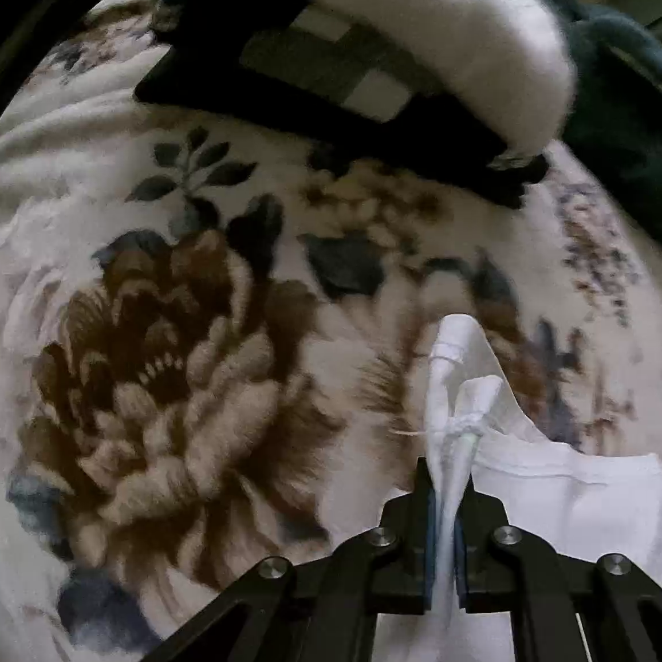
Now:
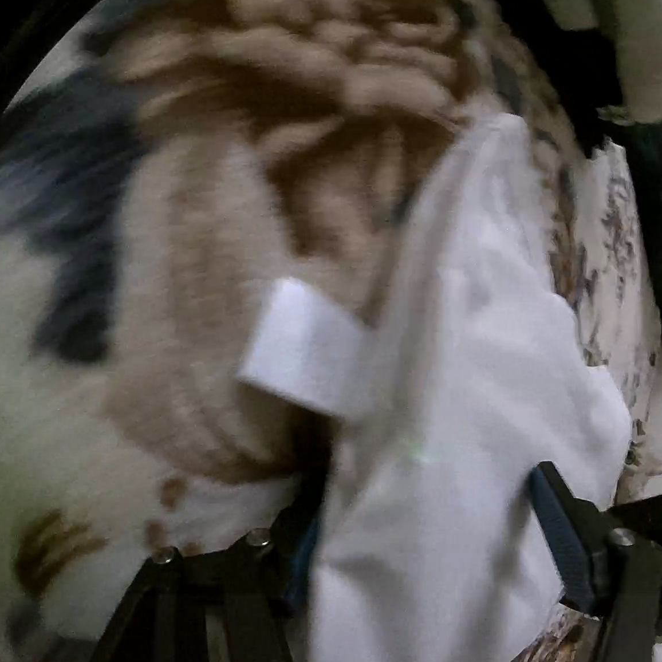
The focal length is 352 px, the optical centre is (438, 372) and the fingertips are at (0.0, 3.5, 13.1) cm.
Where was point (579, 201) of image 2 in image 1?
[515, 280]
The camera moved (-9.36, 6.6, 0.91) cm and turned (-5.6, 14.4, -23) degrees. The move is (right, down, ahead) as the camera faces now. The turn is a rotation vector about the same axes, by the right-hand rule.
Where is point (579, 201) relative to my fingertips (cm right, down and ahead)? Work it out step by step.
Match in image 1: (515, 280)
Lens distortion: too large to triangulate
Depth ≈ 25.1 cm
Right of the camera ≈ 11.7 cm
Down from the camera ≈ -14.2 cm
From the fingertips = (right, down, depth) - fingertips = (11.7, -14.2, 25.1) - (0.0, 3.5, 13.1) = (11.7, -17.7, 12.0) cm
Between the fingers? no
